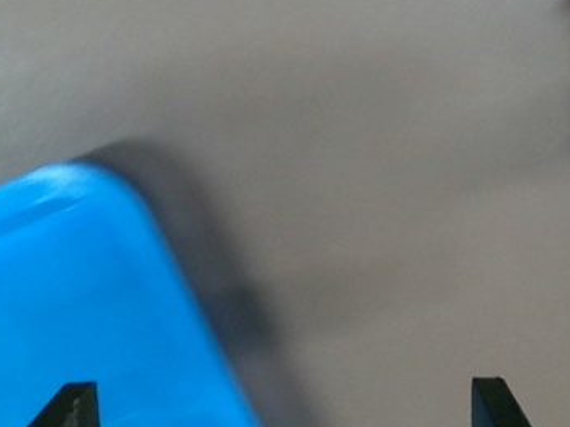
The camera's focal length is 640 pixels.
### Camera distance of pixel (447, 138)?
Roughly 281 mm from the viewpoint.

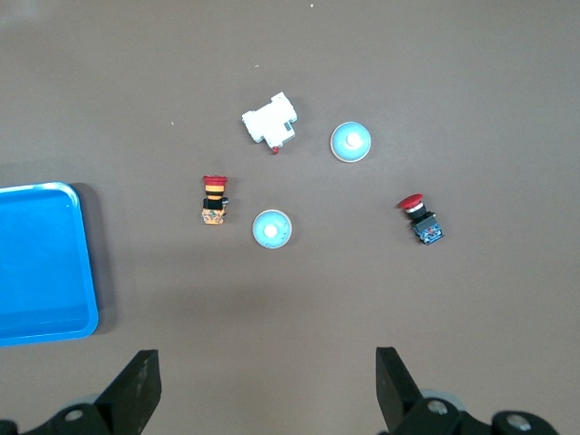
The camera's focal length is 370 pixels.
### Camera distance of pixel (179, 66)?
Roughly 603 mm from the viewpoint.

